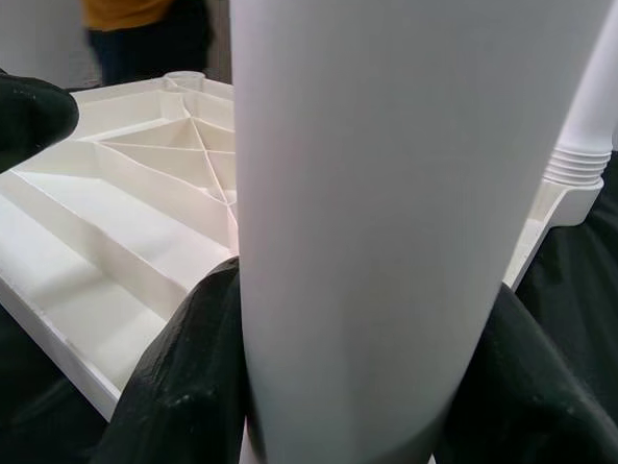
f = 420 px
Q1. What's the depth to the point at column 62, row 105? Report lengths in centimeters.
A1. About 12.0 centimetres.

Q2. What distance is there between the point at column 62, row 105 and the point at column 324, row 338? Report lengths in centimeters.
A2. The distance is about 11.0 centimetres.

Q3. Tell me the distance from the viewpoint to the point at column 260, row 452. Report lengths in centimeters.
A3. Somewhere near 6.9 centimetres.

